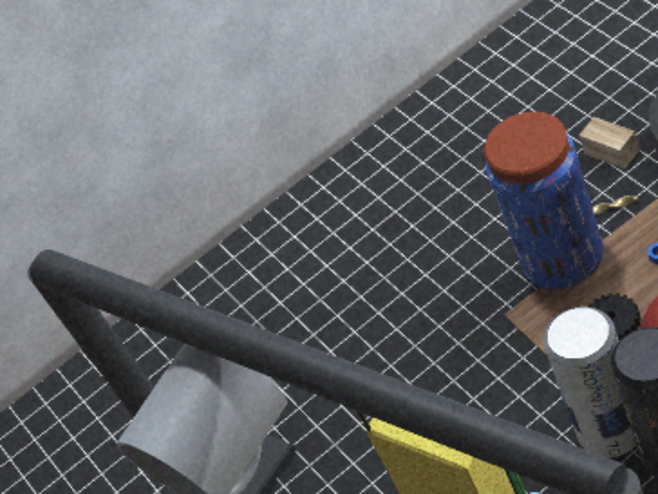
Relative to the camera, the mug at pixel column 203, row 427 sits at a depth of ninety-eight centimetres.
Seen from the camera, the point at column 378, row 71 lies at a depth of one hundred sixty-two centimetres.
The distance from the camera to the point at column 190, row 315 is ninety-nine centimetres.
